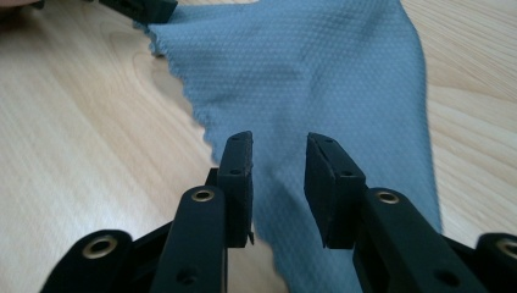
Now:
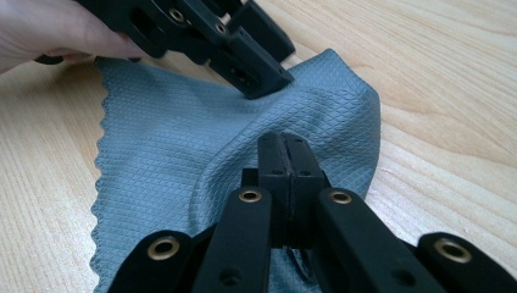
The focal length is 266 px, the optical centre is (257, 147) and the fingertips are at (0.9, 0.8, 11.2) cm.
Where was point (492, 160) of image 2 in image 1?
[471, 91]
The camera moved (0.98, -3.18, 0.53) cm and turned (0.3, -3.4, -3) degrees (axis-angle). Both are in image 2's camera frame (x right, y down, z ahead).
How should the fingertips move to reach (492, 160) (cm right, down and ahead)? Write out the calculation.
Match in image 1: (471, 91)
Lens distortion: small
Without the rotation = (471, 91) rotated by (-0.3, 3.4, 3) degrees = (501, 102)
Shift in y = 102 − 160 = -58 px
Pixels from centre = 102 − 147 = -45 px
Depth = (focal length × move down − pixels from centre × move ahead) / shift = (266 × (-3.18) − (-45) × 0.53) / (-58) = (-845.88 − (-23.85)) / (-58) = -822.03 / (-58) = 14.2 cm
Right of the camera ≈ 12.7 cm
Down from the camera ≈ 0.7 cm
Offset = (right, down, depth) − fingertips = (12.7, 0.7, 14.2) − (0.9, 0.8, 11.2) = (11.8, -0.1, 3.0) cm
If I closed now, would that point be between the fingertips? no
